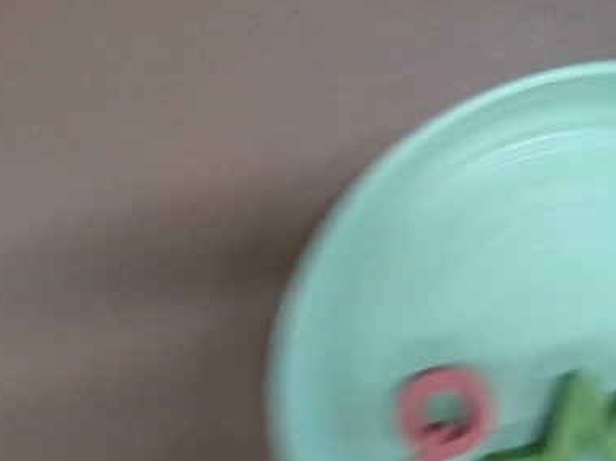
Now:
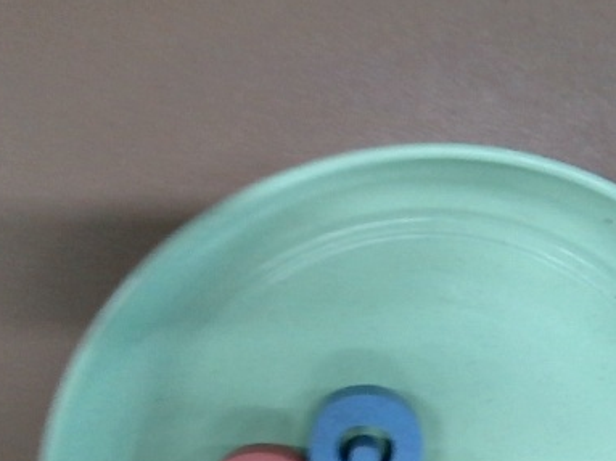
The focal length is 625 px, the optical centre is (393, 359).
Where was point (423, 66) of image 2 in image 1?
[484, 15]
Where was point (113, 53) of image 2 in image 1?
[236, 90]
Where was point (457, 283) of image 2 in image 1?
[559, 190]
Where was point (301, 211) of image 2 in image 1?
[419, 169]
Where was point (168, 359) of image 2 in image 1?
[343, 319]
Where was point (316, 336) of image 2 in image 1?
[453, 268]
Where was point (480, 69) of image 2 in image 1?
[532, 1]
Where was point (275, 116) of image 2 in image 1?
[374, 98]
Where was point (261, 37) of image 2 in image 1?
[346, 37]
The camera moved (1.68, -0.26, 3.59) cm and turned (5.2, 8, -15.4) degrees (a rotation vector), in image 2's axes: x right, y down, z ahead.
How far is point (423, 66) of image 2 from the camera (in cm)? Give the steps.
Match in image 1: (484, 15)
Lens distortion: small
With the camera's turn undone = (484, 15) rotated by (-5.2, -8, 15.4) degrees = (470, 113)
Parallax in x = 470 − 423 = 47 px
Pixels from centre = 470 − 393 = 77 px
Depth = (focal length × move right − pixels from centre × move ahead) / parallax = (625 × 1.68 − 77 × 3.59) / 47 = (1050 − 276.43) / 47 = 773.57 / 47 = 16.5 cm
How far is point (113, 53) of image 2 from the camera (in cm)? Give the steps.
Match in image 1: (236, 90)
Lens distortion: small
With the camera's turn undone = (236, 90) rotated by (-5.2, -8, 15.4) degrees = (219, 103)
Parallax in x = 219 − 113 = 106 px
Pixels from centre = 219 − 393 = -174 px
Depth = (focal length × move right − pixels from centre × move ahead) / parallax = (625 × 1.68 − (-174) × 3.59) / 106 = (1050 − (-624.66)) / 106 = 1674.66 / 106 = 15.8 cm
